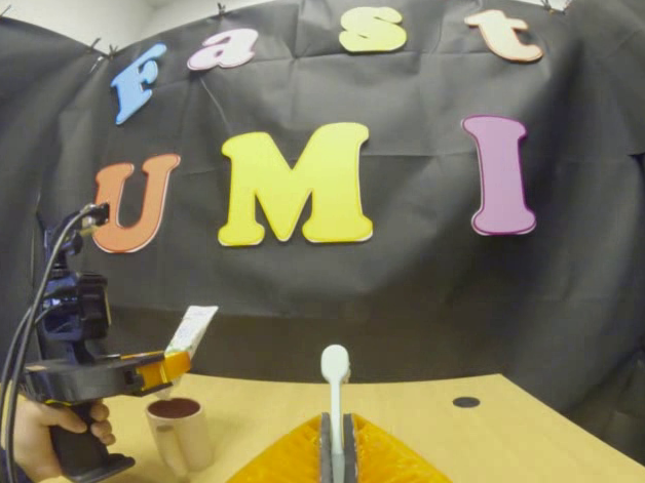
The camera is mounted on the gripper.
The distance between the lens and the spot at (x=574, y=86) is 61.3 cm.
From the lens, the spot at (x=489, y=85) is about 68.5 cm away.
Looking through the camera, the spot at (x=596, y=339) is about 55.0 cm away.
The actual distance between the spot at (x=489, y=85) and the spot at (x=396, y=385) is close to 86.7 cm.
Measured from the camera, the spot at (x=343, y=210) is 71.7 cm away.
The estimated depth of the spot at (x=549, y=398) from the camera is 57.0 cm.
Looking through the camera, the spot at (x=579, y=227) is about 58.9 cm away.
